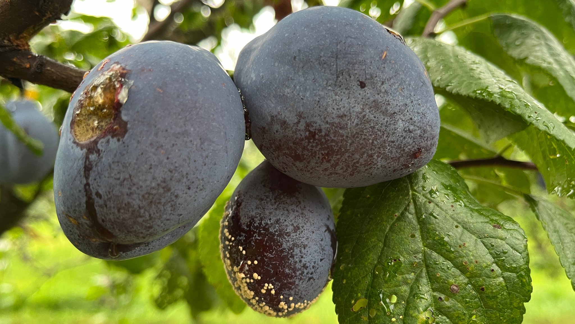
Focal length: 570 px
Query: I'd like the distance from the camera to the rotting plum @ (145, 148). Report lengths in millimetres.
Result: ~112 mm.
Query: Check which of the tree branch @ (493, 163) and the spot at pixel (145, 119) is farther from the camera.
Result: The tree branch @ (493, 163).
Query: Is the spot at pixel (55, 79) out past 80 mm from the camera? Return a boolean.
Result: True
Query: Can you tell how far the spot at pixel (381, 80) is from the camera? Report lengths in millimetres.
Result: ~124 mm.
